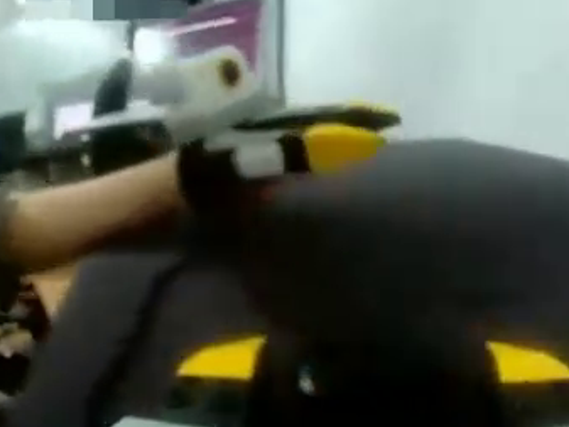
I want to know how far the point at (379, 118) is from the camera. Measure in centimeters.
24.3 cm.
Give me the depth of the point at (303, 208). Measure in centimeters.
36.3 cm.
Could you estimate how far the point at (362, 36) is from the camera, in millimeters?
1113 mm.
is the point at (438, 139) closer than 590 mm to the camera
No.
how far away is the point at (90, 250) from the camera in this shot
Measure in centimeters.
29.3 cm.
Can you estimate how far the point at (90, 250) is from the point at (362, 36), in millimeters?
1132 mm.
